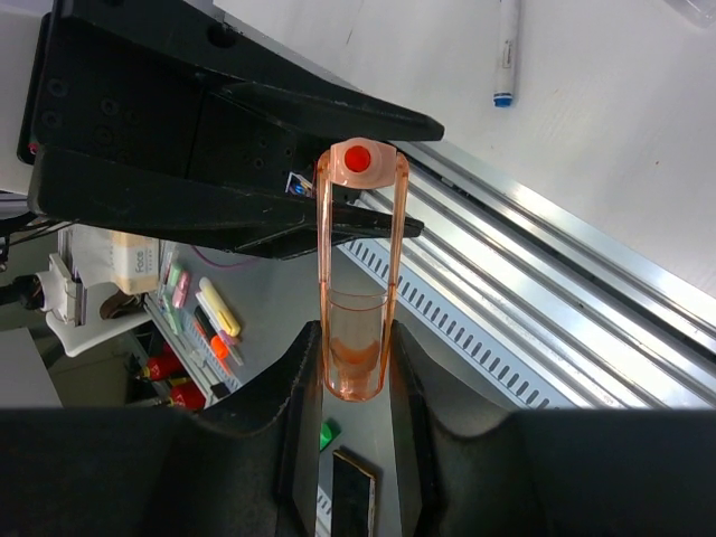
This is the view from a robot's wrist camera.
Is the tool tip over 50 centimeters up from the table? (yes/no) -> no
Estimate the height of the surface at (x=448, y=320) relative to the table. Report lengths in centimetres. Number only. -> 0.0
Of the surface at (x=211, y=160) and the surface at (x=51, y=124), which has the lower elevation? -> surface at (x=211, y=160)
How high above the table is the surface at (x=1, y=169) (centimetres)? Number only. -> 34.5
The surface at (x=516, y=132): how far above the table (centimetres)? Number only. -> 0.0
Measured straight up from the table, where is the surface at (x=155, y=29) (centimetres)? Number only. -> 30.8
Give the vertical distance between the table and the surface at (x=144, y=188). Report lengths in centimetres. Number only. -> 31.5
